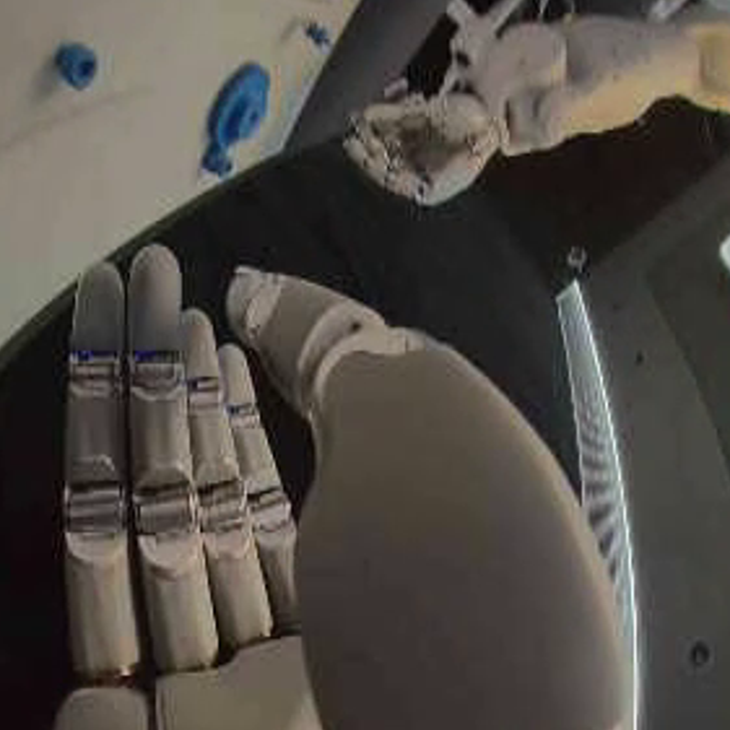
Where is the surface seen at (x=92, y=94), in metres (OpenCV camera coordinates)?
(-0.122, -0.107, 0.114)

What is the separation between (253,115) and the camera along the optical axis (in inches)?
9.57

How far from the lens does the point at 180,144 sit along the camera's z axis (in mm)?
209

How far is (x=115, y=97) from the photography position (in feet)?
0.42

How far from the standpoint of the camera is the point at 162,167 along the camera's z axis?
0.680 ft

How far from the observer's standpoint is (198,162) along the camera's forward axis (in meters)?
0.25

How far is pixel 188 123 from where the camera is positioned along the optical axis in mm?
200

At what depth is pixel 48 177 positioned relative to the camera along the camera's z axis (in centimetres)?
11.4

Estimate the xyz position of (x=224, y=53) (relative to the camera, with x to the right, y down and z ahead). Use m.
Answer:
(-0.085, -0.166, 0.184)

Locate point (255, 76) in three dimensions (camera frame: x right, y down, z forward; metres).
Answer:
(-0.076, -0.175, 0.222)

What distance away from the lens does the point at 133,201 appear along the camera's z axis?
19.9cm

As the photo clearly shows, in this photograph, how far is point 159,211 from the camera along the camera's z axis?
23.7cm
